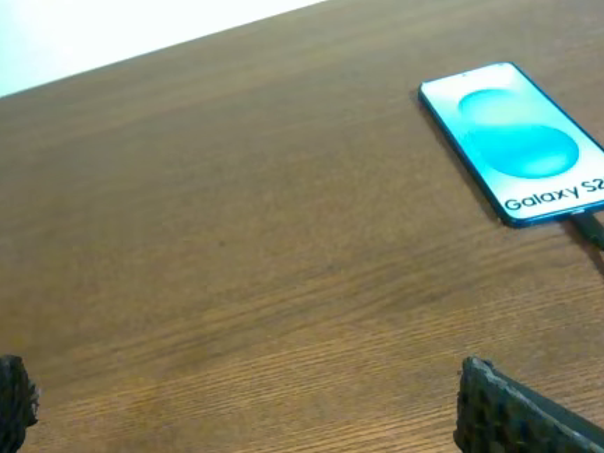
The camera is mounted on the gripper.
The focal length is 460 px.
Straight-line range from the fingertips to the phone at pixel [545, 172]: 26.5 cm.
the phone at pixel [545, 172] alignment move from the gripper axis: 18.1 cm right; 2.1 cm down.
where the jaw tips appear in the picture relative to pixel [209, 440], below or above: Above.
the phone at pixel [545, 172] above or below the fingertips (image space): Above.
